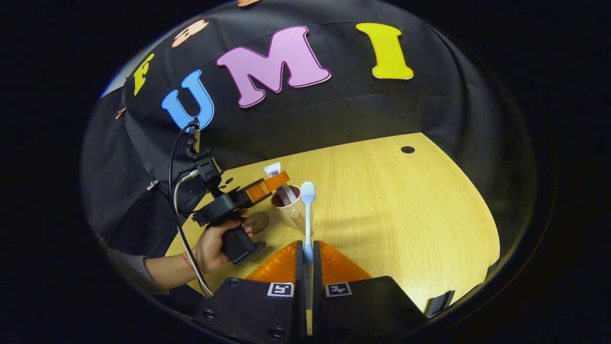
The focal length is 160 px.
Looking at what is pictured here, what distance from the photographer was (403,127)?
1.755ft

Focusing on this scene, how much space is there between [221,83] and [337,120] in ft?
1.617

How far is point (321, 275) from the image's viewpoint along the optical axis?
8.1 centimetres

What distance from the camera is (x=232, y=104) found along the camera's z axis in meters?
0.497

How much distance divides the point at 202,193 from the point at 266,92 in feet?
2.855

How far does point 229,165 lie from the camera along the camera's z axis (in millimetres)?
802

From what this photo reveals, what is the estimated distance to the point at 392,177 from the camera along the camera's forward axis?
15.58 inches

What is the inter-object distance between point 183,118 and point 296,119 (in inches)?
22.06

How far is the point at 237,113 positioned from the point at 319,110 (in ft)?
1.079

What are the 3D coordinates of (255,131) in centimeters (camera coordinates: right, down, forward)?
(-22.3, -21.8, 61.0)

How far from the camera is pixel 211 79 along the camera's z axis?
1.284 ft

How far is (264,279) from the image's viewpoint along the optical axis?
74 millimetres

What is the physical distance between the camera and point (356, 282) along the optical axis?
6.4cm

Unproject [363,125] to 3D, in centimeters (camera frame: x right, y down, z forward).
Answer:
(23.3, -23.1, 56.0)

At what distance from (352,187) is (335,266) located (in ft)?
1.160

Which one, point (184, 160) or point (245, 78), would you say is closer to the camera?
point (245, 78)

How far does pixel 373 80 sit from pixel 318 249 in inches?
22.73

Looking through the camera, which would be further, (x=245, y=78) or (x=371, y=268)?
(x=245, y=78)

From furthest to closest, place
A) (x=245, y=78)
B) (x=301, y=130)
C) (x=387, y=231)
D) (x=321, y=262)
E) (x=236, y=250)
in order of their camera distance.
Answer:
(x=301, y=130)
(x=245, y=78)
(x=387, y=231)
(x=236, y=250)
(x=321, y=262)

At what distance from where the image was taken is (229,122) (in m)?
0.562

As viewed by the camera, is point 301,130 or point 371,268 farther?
point 301,130

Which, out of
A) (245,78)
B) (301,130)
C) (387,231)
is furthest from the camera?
(301,130)

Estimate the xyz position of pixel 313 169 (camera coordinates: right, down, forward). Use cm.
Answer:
(2.7, -2.6, 56.3)
